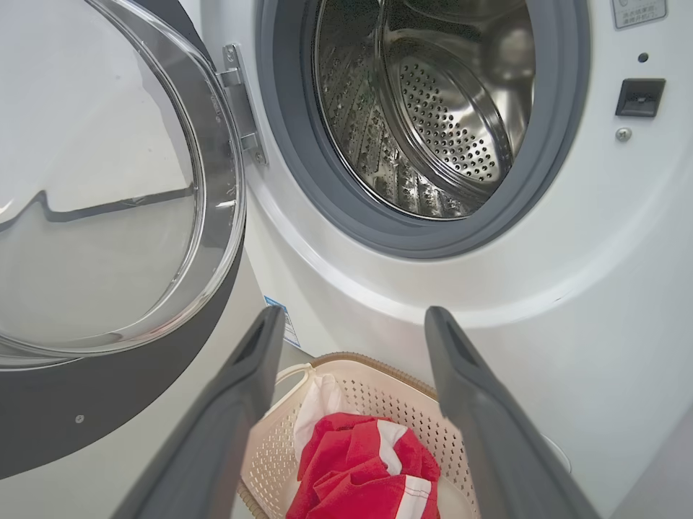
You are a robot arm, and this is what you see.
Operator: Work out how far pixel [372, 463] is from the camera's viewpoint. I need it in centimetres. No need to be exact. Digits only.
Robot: 37
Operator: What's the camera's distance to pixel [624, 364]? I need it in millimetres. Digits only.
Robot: 292
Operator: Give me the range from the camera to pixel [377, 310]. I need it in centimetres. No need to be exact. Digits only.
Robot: 48
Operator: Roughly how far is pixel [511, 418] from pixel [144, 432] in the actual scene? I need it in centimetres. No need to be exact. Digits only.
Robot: 76
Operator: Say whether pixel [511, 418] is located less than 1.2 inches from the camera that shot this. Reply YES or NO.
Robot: NO
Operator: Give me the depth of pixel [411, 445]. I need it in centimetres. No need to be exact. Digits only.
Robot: 44
